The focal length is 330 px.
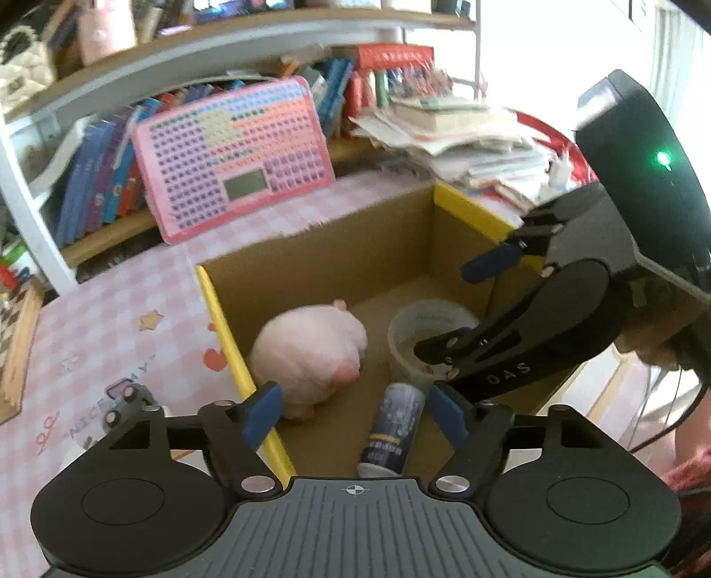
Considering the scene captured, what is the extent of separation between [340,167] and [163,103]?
372 millimetres

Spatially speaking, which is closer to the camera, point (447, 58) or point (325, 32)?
point (325, 32)

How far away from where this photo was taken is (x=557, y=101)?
113.4cm

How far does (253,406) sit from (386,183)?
0.550m

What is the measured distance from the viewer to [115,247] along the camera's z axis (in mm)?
502

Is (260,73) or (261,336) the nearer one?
(261,336)

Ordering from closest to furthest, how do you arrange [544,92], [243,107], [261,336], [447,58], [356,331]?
[261,336] → [356,331] → [243,107] → [447,58] → [544,92]

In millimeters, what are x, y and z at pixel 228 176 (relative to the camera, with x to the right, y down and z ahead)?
(-215, -218, 495)

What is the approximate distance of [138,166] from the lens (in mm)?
418

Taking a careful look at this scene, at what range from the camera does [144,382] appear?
0.302 m

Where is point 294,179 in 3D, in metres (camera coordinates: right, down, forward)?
(-0.110, -0.225, 0.550)

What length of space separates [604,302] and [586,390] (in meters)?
0.242

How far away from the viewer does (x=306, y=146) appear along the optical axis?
0.542m

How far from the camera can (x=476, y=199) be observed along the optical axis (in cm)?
53.3

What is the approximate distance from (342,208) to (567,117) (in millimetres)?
1258

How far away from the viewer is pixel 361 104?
626 millimetres

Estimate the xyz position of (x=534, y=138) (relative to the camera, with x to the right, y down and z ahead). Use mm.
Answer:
(372, -354, 562)

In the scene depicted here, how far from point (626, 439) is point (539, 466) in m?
0.296

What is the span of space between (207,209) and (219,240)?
0.217ft

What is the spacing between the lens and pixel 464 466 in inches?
2.60

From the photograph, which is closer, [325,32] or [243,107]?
[243,107]

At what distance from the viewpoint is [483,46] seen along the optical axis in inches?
21.60

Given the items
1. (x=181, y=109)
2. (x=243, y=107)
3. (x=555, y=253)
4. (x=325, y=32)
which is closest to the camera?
(x=555, y=253)
